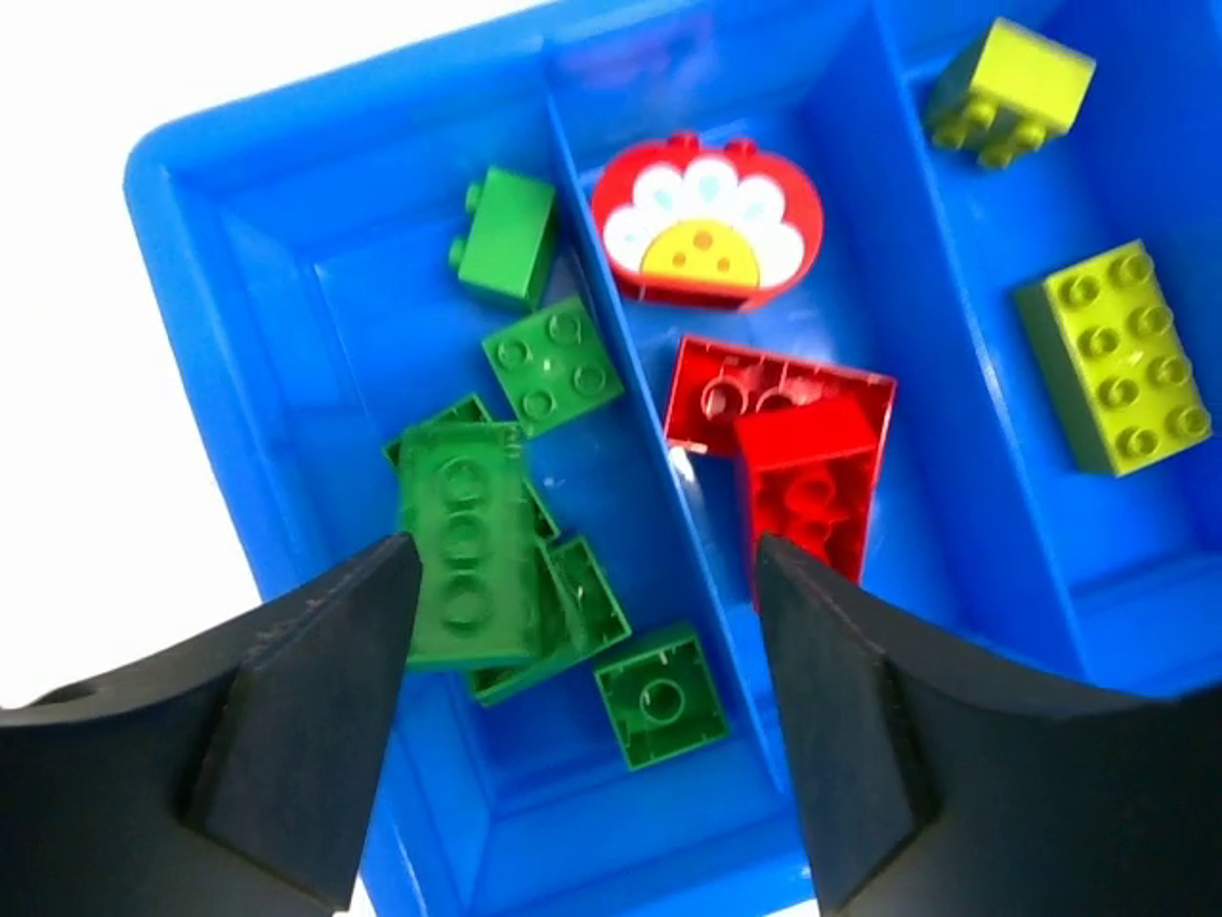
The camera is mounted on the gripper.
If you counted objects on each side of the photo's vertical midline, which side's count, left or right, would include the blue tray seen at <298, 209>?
Left.
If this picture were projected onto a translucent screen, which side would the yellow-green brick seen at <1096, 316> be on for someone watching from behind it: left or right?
Left.
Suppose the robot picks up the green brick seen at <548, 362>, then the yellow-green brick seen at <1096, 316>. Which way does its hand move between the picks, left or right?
Right.
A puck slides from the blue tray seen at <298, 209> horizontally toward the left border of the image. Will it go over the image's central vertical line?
No.
